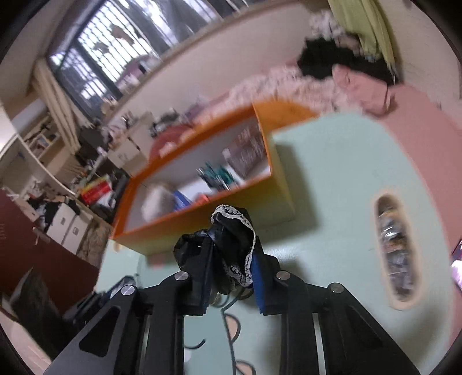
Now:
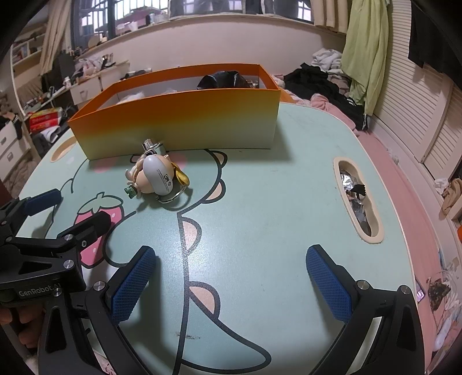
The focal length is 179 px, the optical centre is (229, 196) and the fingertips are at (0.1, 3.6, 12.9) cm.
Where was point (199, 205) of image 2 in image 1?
[237, 302]
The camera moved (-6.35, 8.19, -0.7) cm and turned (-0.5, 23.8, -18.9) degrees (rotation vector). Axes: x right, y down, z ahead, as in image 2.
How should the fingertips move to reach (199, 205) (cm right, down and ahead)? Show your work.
Match in image 1: (237, 302)
Lens distortion: too large to triangulate
Estimated depth ≈ 14.4 cm
Right of the camera = (x - centre x) * depth / focal length = (199 - 229) * 14.4 / 179 = -2.4 cm
Down from the camera = (y - centre y) * depth / focal length = (205 - 196) * 14.4 / 179 = 0.7 cm
Offset = (right, down, depth) - fingertips = (-2.4, 0.7, 14.4) - (0.1, 3.6, 12.9) = (-2.5, -2.9, 1.5) cm
Between the fingers? no
